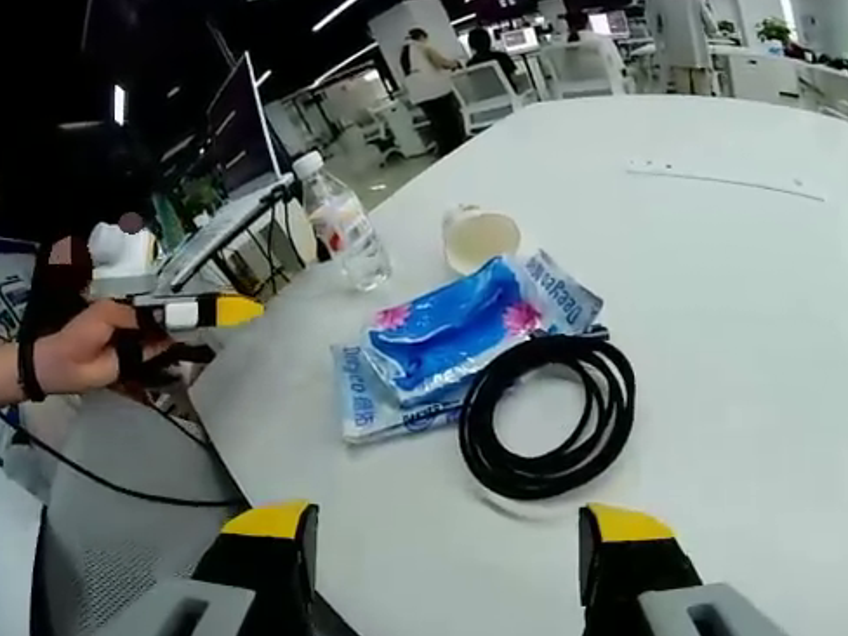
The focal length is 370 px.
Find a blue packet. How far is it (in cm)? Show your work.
Pixel: (426, 344)
Endpoints: (375, 373), (570, 278)
Size in pixels = √((570 − 375)² + (373 − 278)²) = 217 px
Real size ≈ 16.8 cm
Distance from the camera = focal length × real size / size in pixels = 370 × 16.8 / 217 = 28.6 cm
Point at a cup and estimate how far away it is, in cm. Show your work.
Pixel: (480, 235)
Endpoints: (446, 248), (510, 218)
Size in pixels = √((510 − 446)² + (248 − 218)²) = 71 px
Real size ≈ 7.0 cm
Distance from the camera = focal length × real size / size in pixels = 370 × 7.0 / 71 = 36.5 cm
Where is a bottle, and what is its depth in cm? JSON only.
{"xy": [341, 223], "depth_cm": 37.4}
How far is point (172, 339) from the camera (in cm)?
29.3
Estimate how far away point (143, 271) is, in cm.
25.2
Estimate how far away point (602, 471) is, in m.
0.174
